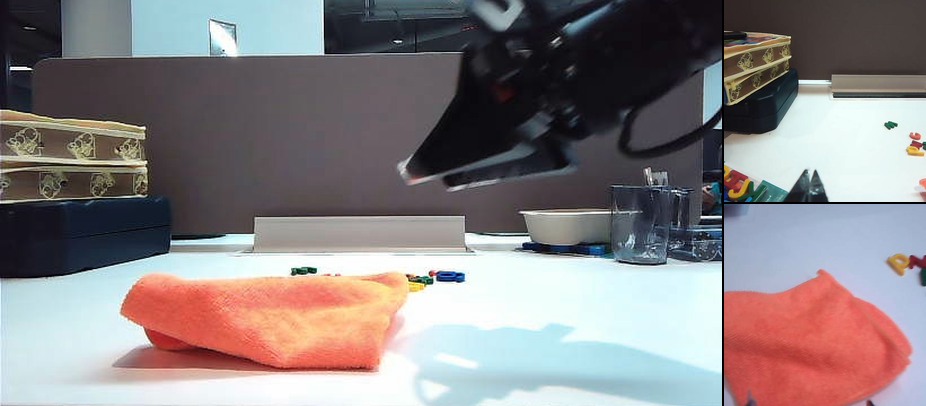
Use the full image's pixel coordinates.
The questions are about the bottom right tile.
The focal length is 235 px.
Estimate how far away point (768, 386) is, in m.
0.20
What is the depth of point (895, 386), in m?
0.21
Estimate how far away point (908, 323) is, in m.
0.25
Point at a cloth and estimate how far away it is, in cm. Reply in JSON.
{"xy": [803, 348], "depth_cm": 20.1}
